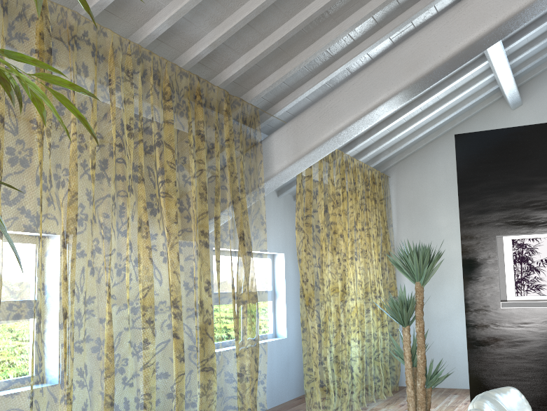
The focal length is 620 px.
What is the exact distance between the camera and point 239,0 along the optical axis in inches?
146

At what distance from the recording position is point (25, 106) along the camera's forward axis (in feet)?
25.6

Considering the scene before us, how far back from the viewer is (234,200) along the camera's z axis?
13.5 metres

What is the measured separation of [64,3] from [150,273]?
30.3ft

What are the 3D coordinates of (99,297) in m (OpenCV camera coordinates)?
(-2.11, 1.12, 7.55)

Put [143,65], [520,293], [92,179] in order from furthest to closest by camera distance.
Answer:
[92,179], [143,65], [520,293]

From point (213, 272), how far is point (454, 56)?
558cm

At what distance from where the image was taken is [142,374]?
24.6 ft

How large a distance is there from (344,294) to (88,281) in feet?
28.2

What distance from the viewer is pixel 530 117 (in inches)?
279

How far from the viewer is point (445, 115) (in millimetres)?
7005

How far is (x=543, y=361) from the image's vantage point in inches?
206

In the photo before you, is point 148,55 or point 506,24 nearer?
point 506,24

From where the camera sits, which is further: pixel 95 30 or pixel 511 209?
pixel 95 30

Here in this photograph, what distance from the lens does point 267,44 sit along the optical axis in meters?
4.16

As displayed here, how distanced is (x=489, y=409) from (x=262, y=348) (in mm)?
7366

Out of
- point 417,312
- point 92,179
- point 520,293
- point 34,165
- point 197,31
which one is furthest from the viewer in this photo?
point 92,179

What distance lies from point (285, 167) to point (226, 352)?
4.75 metres

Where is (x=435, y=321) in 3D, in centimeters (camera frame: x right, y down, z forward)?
(193, 138, 732)

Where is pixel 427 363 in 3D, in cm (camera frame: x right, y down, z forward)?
(183, 188, 731)

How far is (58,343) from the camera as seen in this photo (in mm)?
7253

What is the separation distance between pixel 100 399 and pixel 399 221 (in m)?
3.99

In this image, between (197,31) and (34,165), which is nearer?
(197,31)
